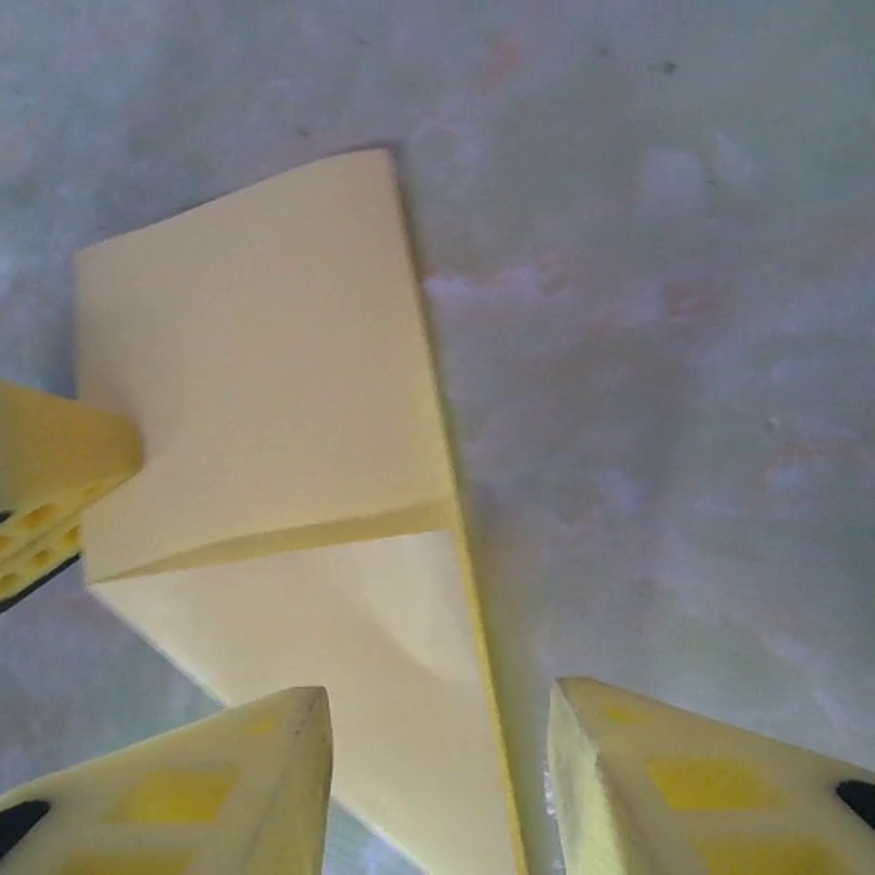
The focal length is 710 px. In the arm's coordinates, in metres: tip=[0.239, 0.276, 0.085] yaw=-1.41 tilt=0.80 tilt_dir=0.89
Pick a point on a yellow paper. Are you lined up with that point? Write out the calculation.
Yellow paper: pixel (280, 547)
Going straight down, the gripper lands at: (626, 639)
Error right in the image ~ -0.080 m
Error up in the image ~ 0.021 m
Image right, in the arm's axes = (cos(yaw), sin(yaw)) = (cos(-1.41), sin(-1.41)) = (0.160, -0.987)
Image up, in the arm's axes = (-sin(yaw), cos(yaw)) = (0.987, 0.160)
Move = error right * image right + error up * image up = -0.080 * (0.160, -0.987) + 0.021 * (0.987, 0.160) = (0.008, 0.082) m
Goal = tip + move = (0.239, 0.276) + (0.008, 0.082) = (0.247, 0.358) m
Length of the move = sqrt(0.008**2 + 0.082**2) = 0.082 m
Lined up (within 0.02 m)? 0.082 >= 0.02, so no
